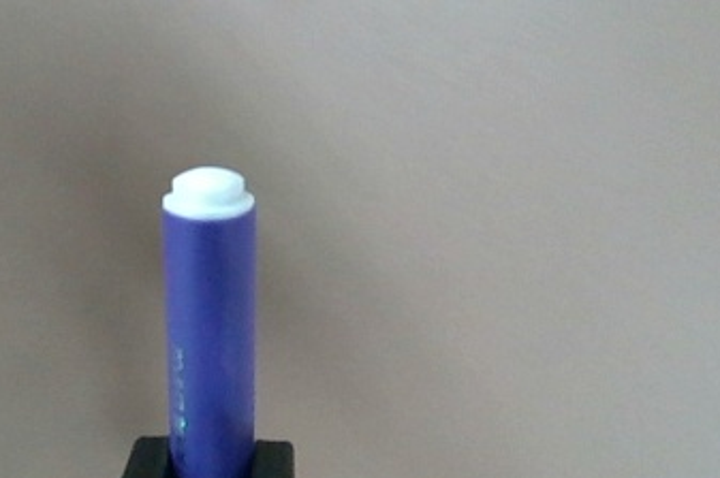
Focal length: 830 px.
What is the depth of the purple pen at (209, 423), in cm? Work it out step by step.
Real size ≈ 1.4 cm
Edges: (171, 423), (253, 423)
Size in pixels = 253 − 171 = 82 px
Depth = focal length × real size / size in pixels = 830 × 1.4 / 82 = 14.2 cm
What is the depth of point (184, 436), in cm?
14.4
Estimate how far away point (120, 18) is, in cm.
27.2
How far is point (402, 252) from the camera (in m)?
0.293
